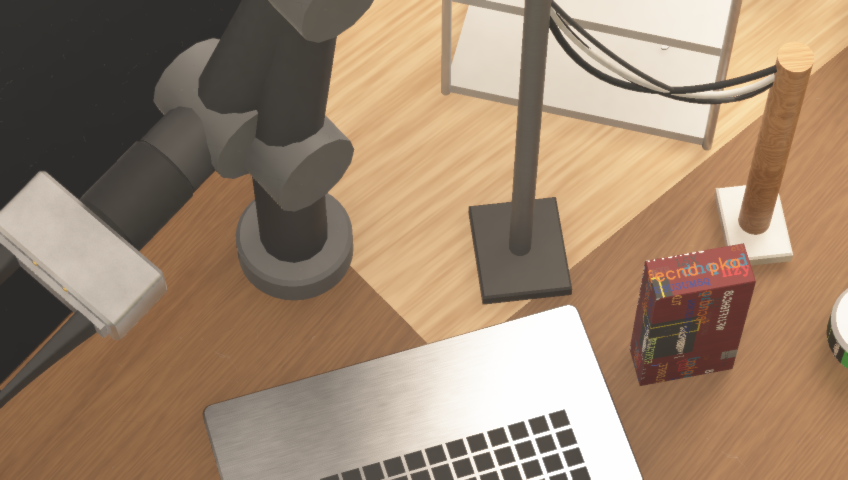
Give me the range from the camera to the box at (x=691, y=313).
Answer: About 1.93 meters from the camera.
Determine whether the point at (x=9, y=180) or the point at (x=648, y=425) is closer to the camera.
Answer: That would be the point at (x=648, y=425).
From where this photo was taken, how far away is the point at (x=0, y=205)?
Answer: Approximately 2.50 meters.
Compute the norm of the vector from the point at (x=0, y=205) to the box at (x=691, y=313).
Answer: 0.90 meters or so.
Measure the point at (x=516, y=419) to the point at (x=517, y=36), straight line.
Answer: I'd say 0.41 meters.
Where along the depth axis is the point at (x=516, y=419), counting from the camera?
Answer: Approximately 2.01 meters.
